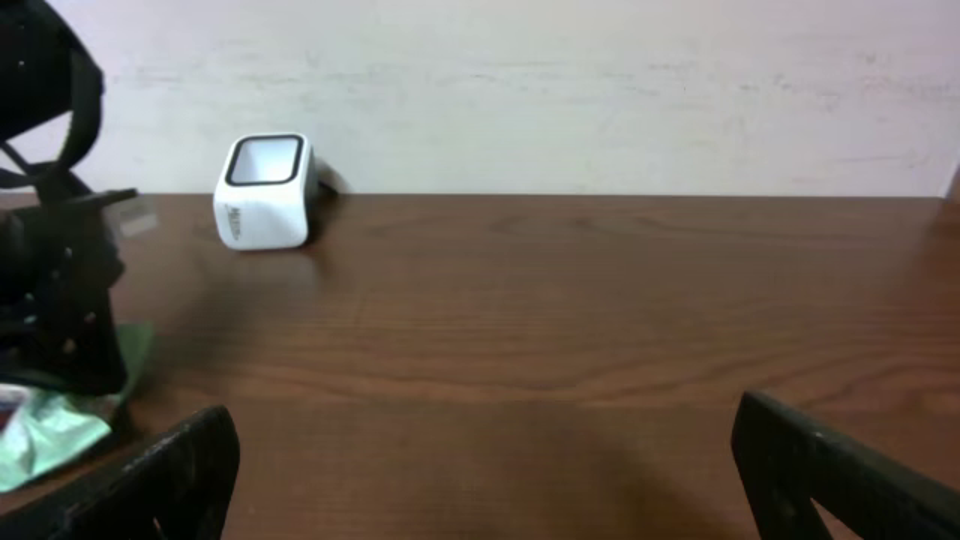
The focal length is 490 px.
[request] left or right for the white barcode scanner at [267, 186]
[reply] Looks like left.
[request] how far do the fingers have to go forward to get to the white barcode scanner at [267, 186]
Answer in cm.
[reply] About 38.8 cm.
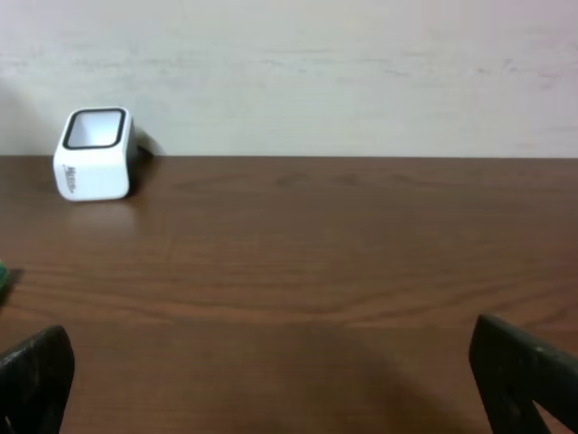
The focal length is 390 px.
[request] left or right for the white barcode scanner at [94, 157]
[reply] Looks like left.
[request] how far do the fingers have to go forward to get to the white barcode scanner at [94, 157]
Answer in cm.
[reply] About 38.1 cm.
